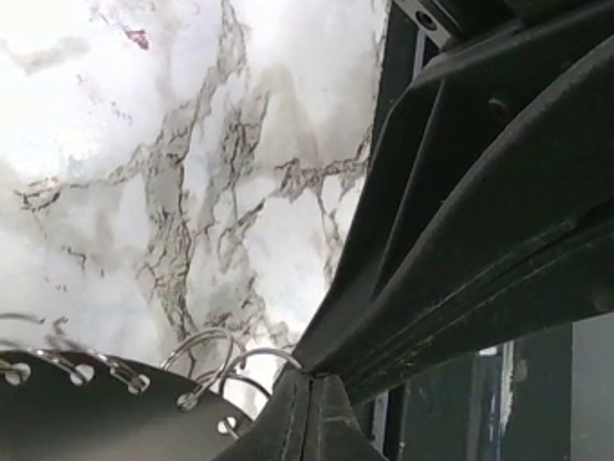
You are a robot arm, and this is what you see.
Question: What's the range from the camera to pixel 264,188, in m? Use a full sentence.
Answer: The range from the camera to pixel 264,188 is 0.268 m.

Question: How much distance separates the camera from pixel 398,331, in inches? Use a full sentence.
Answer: Measured from the camera, pixel 398,331 is 5.4 in away.

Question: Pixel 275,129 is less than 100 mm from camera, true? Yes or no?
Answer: no

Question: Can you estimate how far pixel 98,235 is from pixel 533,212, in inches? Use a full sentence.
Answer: The real-world distance between pixel 533,212 and pixel 98,235 is approximately 5.8 in.

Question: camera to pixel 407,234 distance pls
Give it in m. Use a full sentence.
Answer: Along the camera's viewing axis, pixel 407,234 is 0.149 m out.

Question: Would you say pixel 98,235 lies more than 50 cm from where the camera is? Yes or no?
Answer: no

